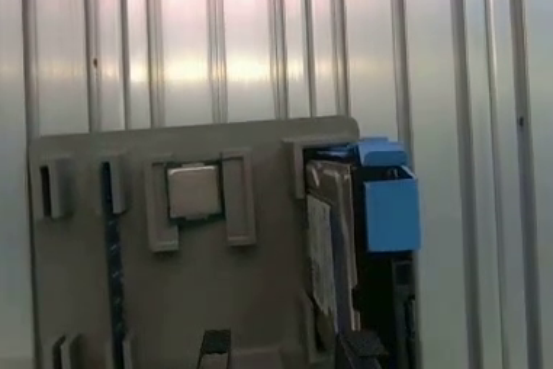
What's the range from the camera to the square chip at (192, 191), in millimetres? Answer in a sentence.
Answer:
The square chip at (192, 191) is at a depth of 352 mm.
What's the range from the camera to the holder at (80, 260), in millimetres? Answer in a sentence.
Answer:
The holder at (80, 260) is at a depth of 358 mm.
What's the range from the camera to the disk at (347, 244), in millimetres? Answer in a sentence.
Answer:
The disk at (347, 244) is at a depth of 225 mm.
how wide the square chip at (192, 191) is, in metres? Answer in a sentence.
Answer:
To fit around the square chip at (192, 191), the fingers should spread 0.031 m.
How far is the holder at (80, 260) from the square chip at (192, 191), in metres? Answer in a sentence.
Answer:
In the real scene, the holder at (80, 260) and the square chip at (192, 191) are separated by 0.083 m, point to point.
